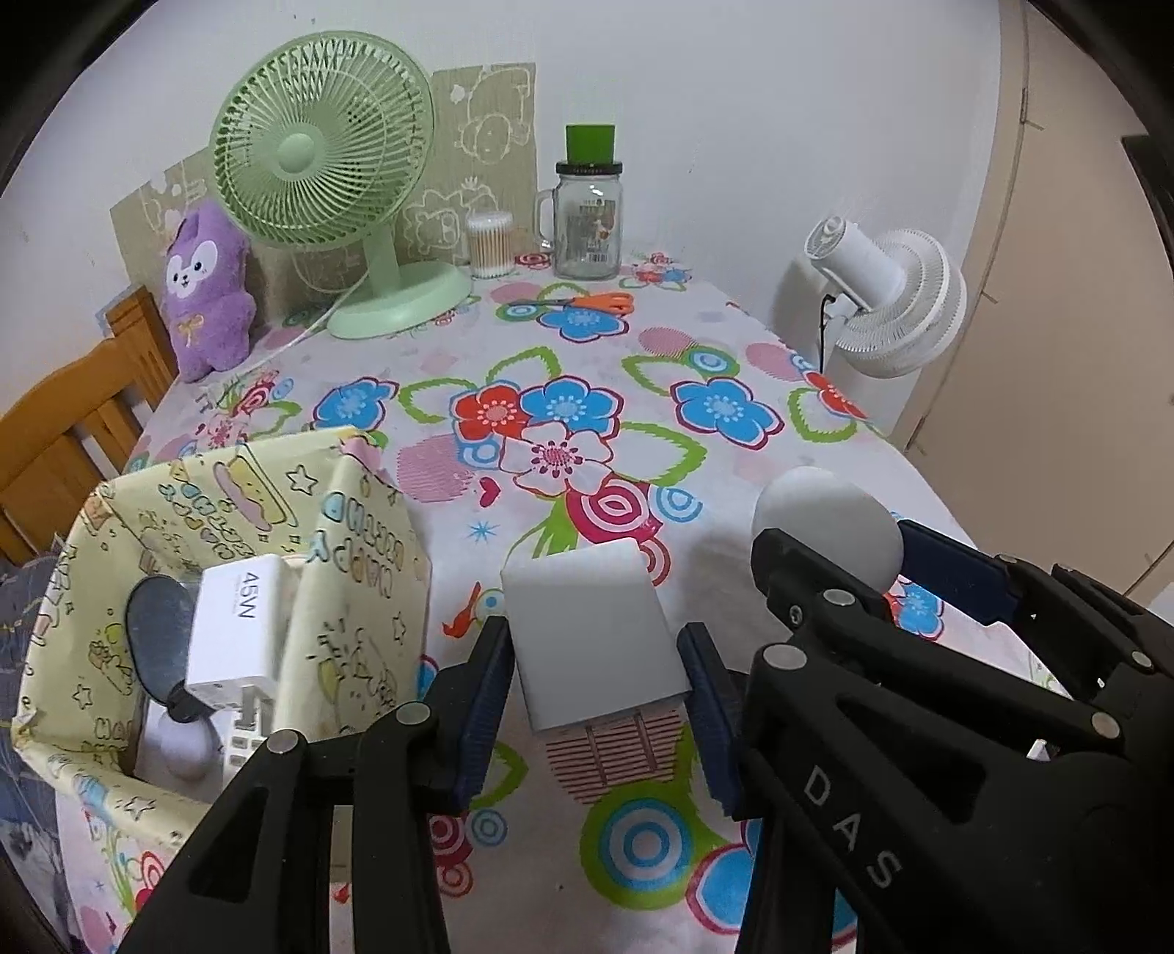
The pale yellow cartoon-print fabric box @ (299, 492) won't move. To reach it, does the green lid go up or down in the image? down
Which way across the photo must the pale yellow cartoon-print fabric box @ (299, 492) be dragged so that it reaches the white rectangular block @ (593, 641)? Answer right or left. right
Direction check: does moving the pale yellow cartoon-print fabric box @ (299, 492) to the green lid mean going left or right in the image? right
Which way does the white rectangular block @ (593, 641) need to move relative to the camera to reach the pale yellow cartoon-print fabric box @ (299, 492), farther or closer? farther
